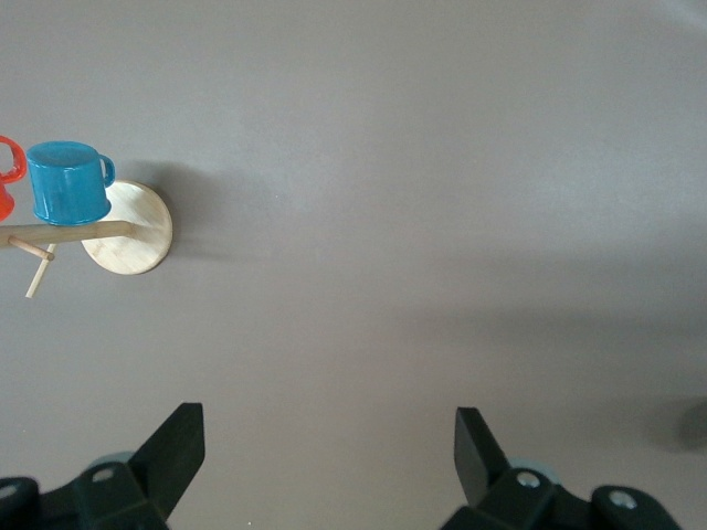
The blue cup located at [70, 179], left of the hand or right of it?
Left.
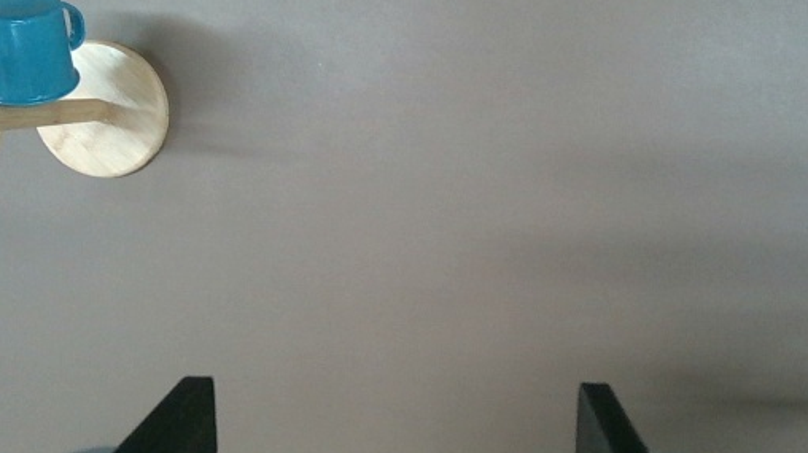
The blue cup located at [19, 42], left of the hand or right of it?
Left.
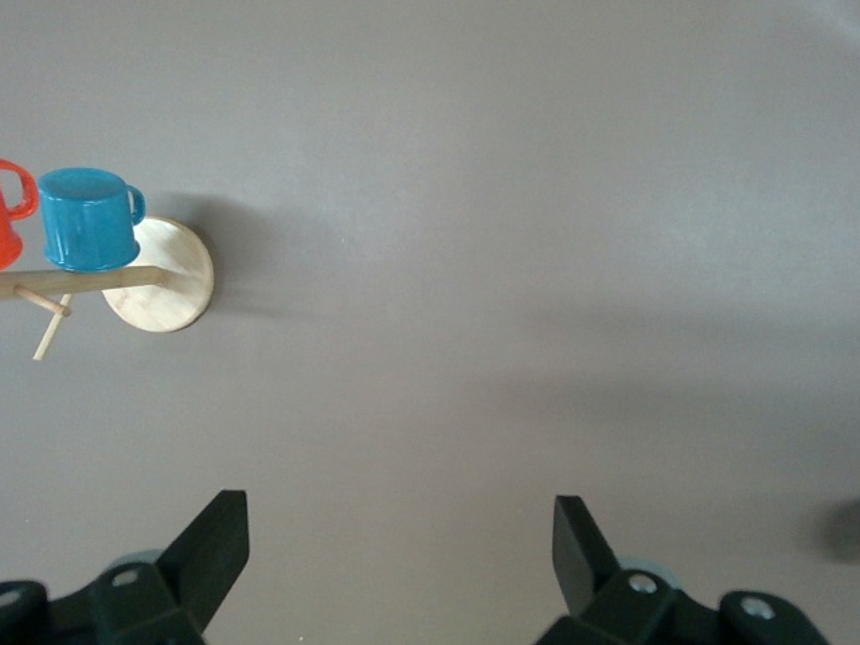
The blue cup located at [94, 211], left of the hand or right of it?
Left.
